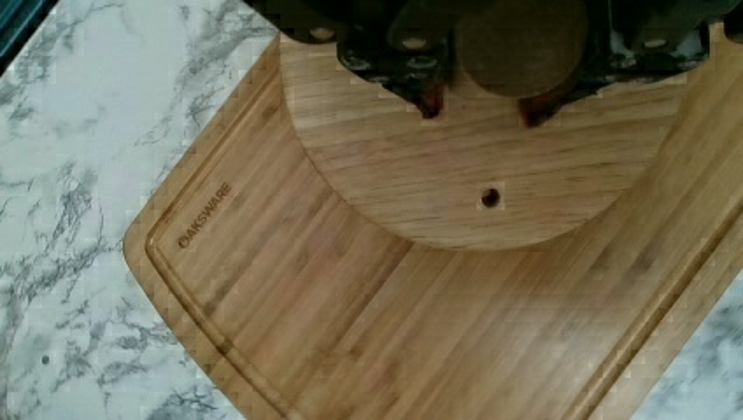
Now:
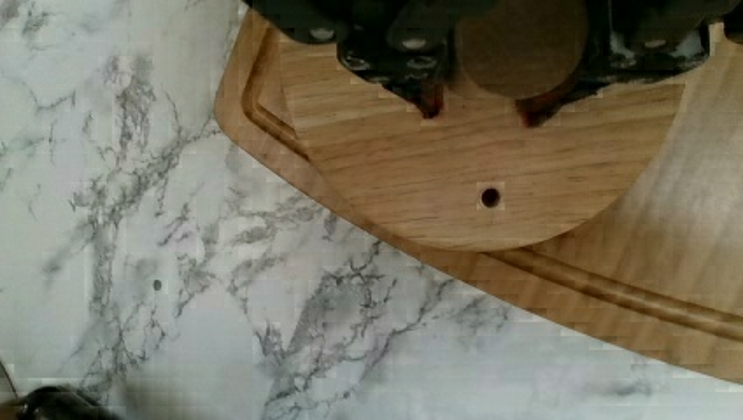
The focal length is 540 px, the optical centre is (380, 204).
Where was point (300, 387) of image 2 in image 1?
out of view
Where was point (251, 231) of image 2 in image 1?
[128, 339]
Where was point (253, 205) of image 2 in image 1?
[135, 318]
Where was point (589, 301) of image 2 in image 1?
out of view
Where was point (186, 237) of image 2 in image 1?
[79, 327]
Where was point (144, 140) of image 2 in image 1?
[72, 238]
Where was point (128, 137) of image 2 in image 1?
[61, 231]
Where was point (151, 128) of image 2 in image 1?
[80, 230]
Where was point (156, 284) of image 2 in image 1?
[45, 359]
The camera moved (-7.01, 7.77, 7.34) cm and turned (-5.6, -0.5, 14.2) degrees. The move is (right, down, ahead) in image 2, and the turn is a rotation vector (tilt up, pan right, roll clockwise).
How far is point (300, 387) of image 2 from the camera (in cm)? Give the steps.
Same point in image 1: out of view, so can't triangulate
Depth ~ 28.6 cm
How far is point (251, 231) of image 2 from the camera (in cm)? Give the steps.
Same point in image 1: (128, 339)
Lens distortion: small
Without the rotation = (128, 339) rotated by (5.6, 0.5, -14.2) degrees = (173, 339)
Parallax in y = 339 - 231 = 108 px
Pixels from centre = 339 - 204 = 135 px
Depth = (focal length * move down - pixels from centre * move ahead) / parallax = (540 * 7.77 - 135 * 7.34) / 108 = (4195.8 - 990.9) / 108 = 3204.9 / 108 = 29.7 cm
